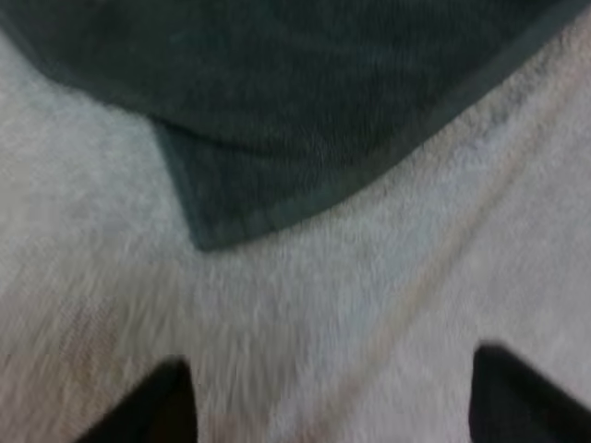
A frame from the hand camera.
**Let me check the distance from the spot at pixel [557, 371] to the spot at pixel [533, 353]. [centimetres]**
Roughly 1.5 centimetres in a straight line.

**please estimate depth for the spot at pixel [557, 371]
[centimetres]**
The spot at pixel [557, 371] sits about 27.7 centimetres away.

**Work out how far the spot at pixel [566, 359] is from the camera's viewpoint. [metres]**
That's 0.279 metres.

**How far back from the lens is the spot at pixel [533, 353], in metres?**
That's 0.277 metres.

